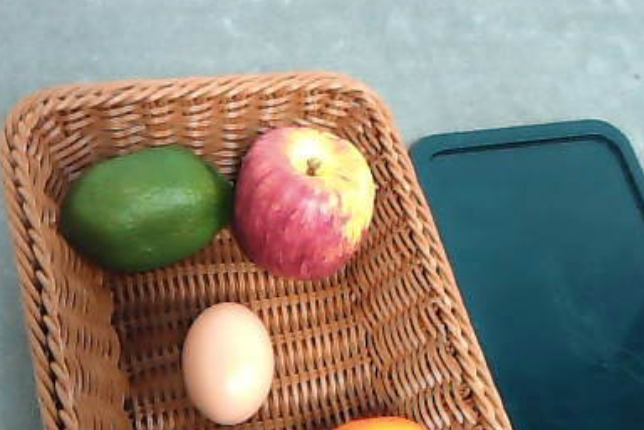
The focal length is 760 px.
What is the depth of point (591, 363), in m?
0.45
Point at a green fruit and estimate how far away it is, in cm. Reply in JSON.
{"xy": [148, 207], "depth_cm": 35.7}
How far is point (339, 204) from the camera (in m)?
0.36
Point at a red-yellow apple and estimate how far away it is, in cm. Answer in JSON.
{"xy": [304, 185], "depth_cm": 35.9}
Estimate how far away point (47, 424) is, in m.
0.31
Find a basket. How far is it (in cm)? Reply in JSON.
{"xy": [376, 338], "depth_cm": 40.9}
